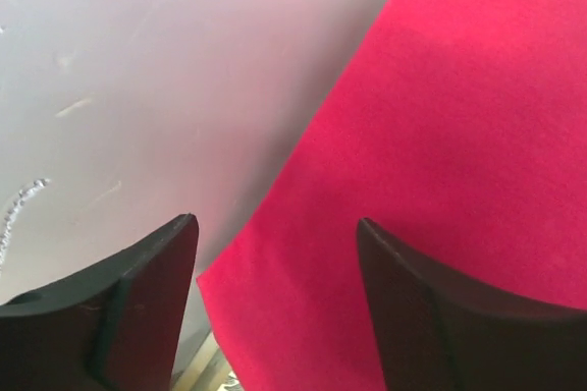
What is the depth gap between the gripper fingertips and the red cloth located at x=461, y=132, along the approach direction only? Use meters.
~0.014 meters

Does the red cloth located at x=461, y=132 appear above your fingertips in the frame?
Yes

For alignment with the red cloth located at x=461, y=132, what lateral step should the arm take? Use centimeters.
Right 6.2 centimeters

